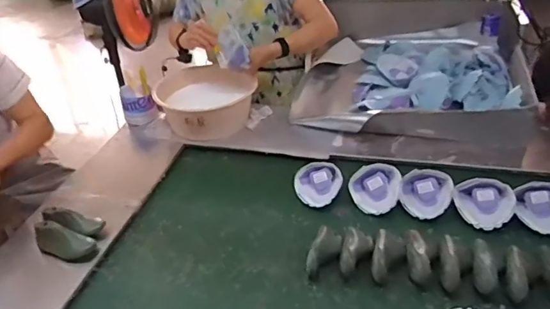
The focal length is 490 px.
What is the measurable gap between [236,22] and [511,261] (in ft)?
3.436

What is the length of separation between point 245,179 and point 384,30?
3.655 ft

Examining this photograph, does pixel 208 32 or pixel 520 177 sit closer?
pixel 520 177

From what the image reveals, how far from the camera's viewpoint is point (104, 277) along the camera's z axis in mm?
1044

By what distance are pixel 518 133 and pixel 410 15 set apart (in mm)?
822

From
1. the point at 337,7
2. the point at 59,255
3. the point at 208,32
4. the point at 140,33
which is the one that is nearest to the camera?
the point at 59,255

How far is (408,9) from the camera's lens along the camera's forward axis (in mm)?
1932

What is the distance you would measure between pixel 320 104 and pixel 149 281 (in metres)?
0.853

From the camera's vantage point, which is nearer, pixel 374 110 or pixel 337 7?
pixel 374 110

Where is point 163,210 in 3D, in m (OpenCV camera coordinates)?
(-0.274, 0.137, 1.208)

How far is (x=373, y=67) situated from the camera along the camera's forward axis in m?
1.575

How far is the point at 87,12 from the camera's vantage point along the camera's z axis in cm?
179.5

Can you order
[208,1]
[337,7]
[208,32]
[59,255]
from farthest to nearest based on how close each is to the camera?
1. [337,7]
2. [208,1]
3. [208,32]
4. [59,255]

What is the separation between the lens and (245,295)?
96.5 centimetres

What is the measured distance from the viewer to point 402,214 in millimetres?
1147

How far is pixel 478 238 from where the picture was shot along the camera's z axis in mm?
1038

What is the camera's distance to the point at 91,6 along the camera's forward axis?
5.770 ft

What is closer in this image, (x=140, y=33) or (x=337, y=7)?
(x=140, y=33)

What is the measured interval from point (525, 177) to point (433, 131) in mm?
258

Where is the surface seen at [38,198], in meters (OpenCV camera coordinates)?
(-0.585, 0.109, 1.219)

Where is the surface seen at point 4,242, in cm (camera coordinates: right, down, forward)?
(-61.3, 20.1, 111.6)

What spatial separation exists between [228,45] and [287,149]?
35.7 centimetres

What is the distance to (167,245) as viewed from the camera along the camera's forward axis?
1112 millimetres
